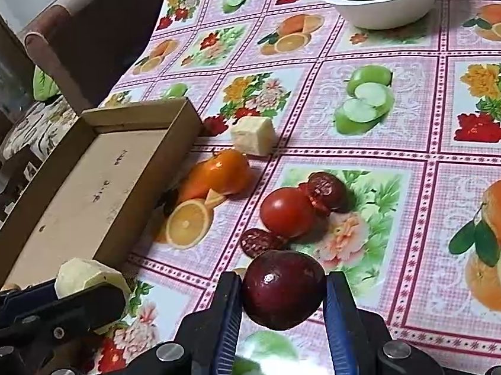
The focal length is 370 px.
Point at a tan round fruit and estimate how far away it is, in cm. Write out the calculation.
Position in the image: (189, 223)
Endpoints: (172, 245), (204, 202)
Size in pixels = √((204 − 172)² + (245 − 202)²) = 54 px
True size ≈ 4.3 cm
Depth = focal length × true size ÷ size in pixels = 370 × 4.3 ÷ 54 = 29.5 cm
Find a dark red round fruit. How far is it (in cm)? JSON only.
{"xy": [285, 284], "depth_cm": 11.5}
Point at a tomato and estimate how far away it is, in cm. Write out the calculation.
Position in the image: (288, 215)
Endpoints: (264, 224), (310, 201)
Size in pixels = √((310 − 264)² + (224 − 201)²) = 51 px
True size ≈ 3.2 cm
Depth = focal length × true size ÷ size in pixels = 370 × 3.2 ÷ 51 = 23.2 cm
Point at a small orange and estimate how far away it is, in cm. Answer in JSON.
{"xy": [482, 279], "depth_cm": 17.1}
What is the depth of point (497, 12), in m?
0.305
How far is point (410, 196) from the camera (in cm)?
22.3
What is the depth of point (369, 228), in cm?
22.2
